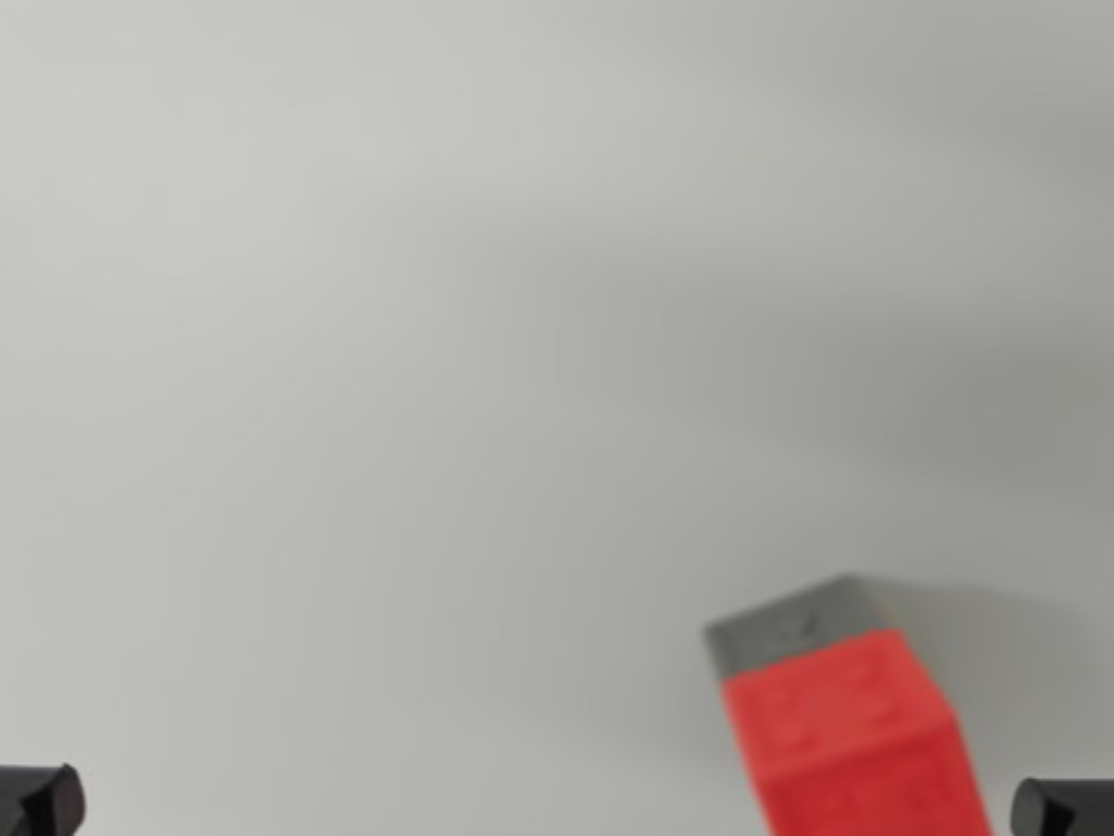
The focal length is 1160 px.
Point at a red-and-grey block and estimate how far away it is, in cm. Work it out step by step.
Pixel: (846, 729)
Endpoints: (755, 786), (955, 719)
Size in the image = √((955 - 755)² + (786 - 719)²) = 211 px
True size ≈ 5.3 cm
Distance = focal length × true size / size in the image = 1160 × 5.3 / 211 = 29.1 cm
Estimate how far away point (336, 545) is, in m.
0.393
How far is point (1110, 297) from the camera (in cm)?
37.1
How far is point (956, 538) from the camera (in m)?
0.393
